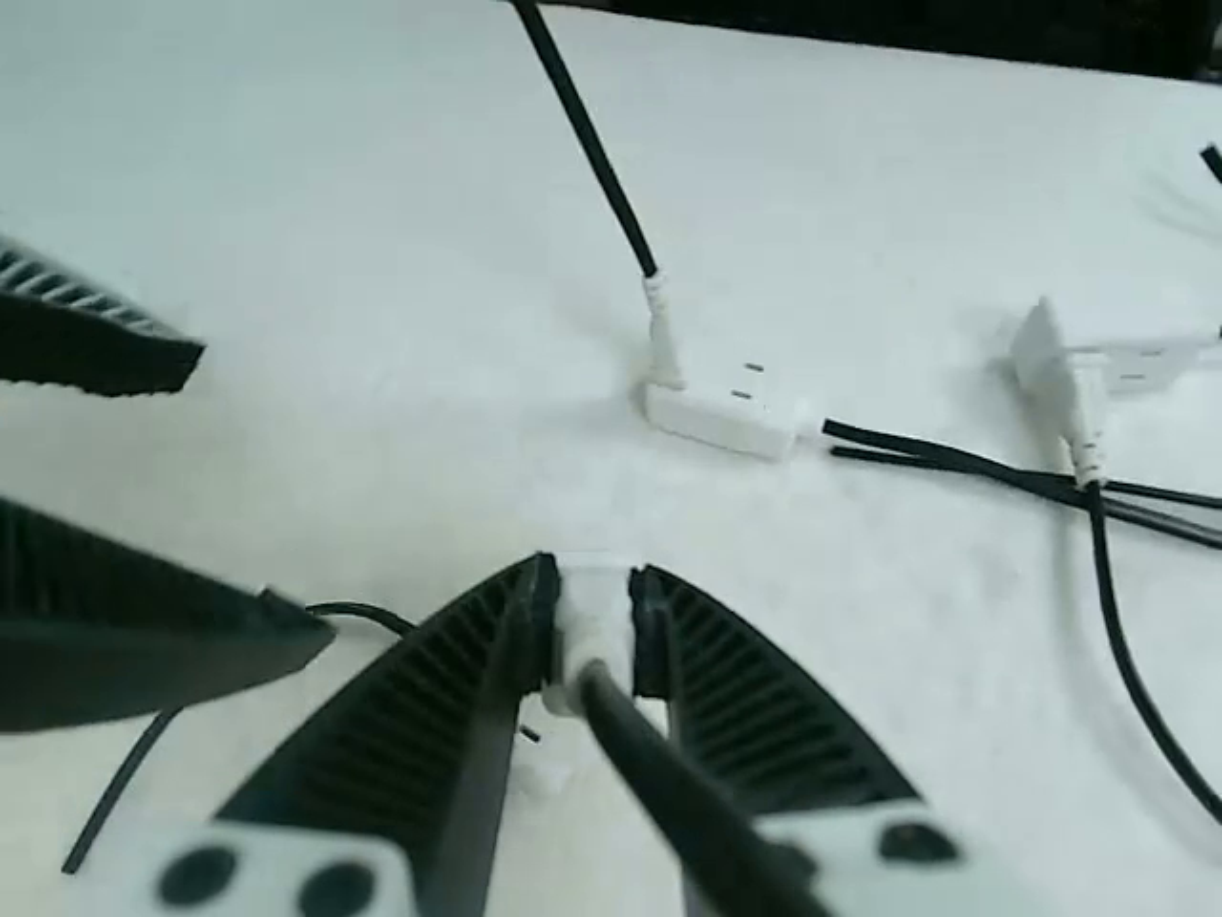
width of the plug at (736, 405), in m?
My estimate is 0.028 meters.
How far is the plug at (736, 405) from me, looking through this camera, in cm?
28.3 centimeters or so.
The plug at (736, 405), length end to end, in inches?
2.1 inches, roughly.
